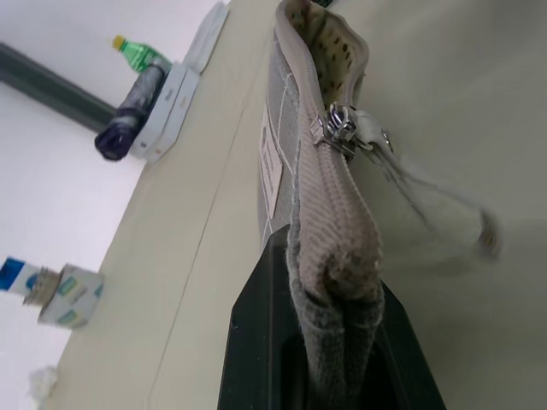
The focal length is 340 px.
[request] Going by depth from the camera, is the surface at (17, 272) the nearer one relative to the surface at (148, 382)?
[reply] No.
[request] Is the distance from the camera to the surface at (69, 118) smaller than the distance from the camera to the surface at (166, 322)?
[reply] No.
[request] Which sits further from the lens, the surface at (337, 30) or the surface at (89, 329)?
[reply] The surface at (89, 329).
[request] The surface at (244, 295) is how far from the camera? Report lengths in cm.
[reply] About 6.9 cm.
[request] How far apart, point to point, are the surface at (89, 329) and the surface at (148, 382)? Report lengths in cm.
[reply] About 26.2 cm.
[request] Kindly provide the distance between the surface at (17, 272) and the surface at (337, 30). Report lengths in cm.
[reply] About 52.2 cm.
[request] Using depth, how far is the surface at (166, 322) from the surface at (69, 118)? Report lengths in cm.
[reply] About 79.5 cm.
